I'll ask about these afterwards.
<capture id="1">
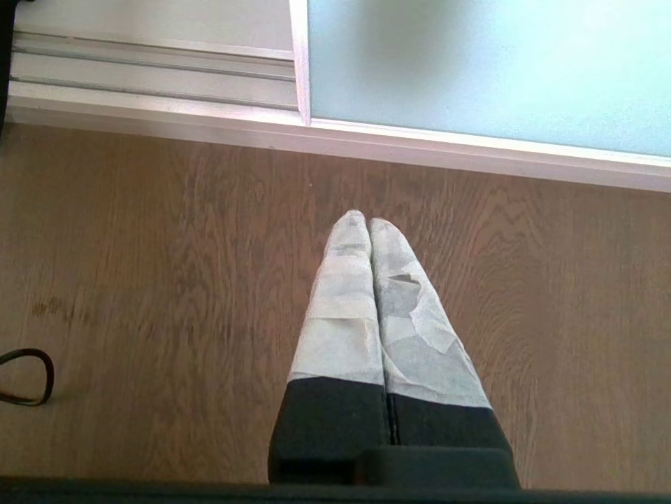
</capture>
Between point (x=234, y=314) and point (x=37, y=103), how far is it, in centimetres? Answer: Approximately 39.4 cm
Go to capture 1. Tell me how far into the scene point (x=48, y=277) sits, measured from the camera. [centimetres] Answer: Approximately 61.9 cm
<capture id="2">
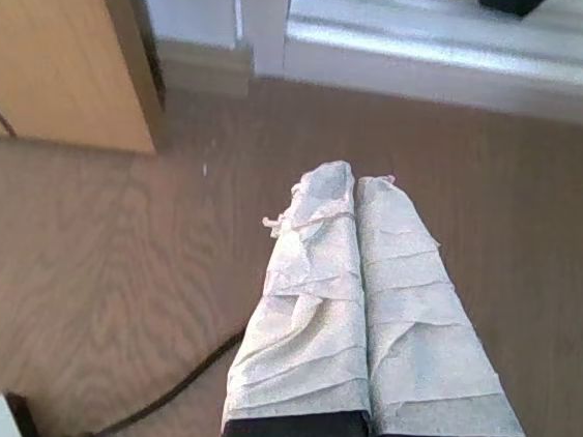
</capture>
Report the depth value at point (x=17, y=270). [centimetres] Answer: Approximately 70.3 cm
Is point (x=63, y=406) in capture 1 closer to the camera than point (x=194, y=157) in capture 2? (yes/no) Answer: Yes
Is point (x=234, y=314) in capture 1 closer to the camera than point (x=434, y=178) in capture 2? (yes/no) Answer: Yes
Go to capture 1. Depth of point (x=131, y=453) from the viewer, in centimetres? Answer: Approximately 58.8 cm
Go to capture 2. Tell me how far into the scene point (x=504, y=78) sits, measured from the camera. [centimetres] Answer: Approximately 74.5 cm
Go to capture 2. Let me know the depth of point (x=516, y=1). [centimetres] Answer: Approximately 71.0 cm
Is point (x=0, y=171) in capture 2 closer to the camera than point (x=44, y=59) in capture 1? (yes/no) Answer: No
